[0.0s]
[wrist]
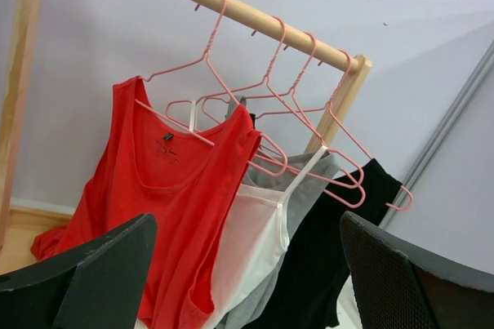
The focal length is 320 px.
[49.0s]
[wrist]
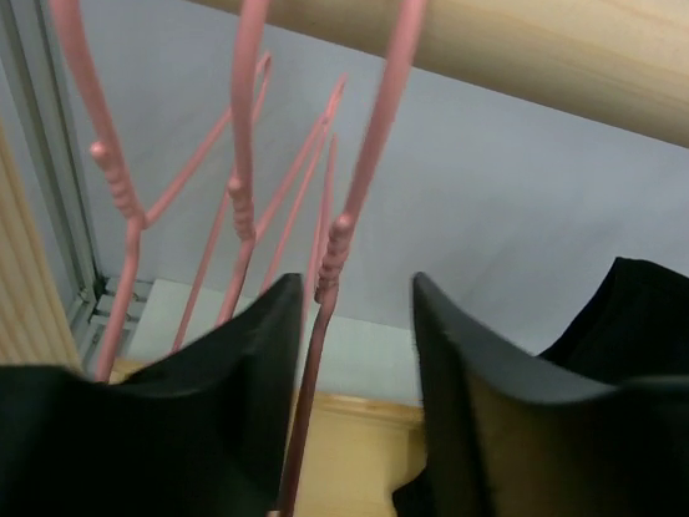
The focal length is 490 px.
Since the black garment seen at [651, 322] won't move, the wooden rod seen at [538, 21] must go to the right in the image to meet it.
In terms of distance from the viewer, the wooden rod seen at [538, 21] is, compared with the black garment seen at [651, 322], closer.
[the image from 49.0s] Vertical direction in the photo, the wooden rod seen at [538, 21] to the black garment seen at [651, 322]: down.
